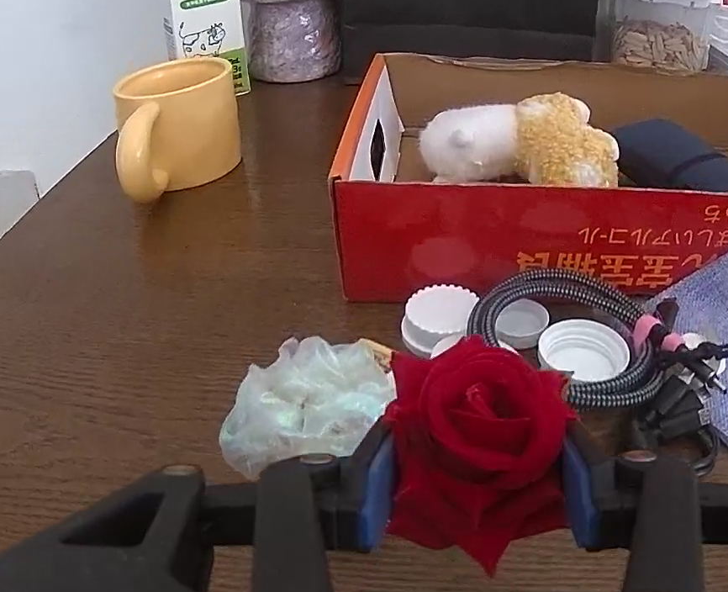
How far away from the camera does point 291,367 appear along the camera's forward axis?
0.711 ft

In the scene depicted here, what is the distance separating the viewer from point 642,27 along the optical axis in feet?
1.769

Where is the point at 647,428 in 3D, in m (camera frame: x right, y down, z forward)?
(0.112, 0.054, 0.230)

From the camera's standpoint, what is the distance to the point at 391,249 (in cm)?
30.5

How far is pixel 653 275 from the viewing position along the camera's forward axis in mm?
297

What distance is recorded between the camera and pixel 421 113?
0.491 metres

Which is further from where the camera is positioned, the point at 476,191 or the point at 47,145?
the point at 47,145

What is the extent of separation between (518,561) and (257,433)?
0.331 feet

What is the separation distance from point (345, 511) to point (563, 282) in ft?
0.722

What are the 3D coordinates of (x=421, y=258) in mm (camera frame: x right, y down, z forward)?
(28, -18, 307)

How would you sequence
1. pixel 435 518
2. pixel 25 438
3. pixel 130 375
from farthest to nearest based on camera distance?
pixel 130 375 → pixel 25 438 → pixel 435 518

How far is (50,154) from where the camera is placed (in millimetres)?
886

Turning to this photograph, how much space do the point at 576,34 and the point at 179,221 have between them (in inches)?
16.46

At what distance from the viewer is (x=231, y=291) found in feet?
1.143

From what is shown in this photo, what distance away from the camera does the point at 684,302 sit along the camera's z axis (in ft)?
0.964

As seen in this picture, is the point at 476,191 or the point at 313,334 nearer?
the point at 476,191

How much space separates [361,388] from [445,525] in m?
0.088

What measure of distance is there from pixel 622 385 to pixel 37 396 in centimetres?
27.6

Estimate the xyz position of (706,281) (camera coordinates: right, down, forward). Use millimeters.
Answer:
(174, -7, 288)

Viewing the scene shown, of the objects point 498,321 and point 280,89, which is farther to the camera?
point 280,89

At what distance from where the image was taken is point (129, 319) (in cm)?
33.4

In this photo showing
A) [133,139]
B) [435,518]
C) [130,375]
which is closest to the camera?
[435,518]

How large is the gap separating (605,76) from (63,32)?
2.397ft
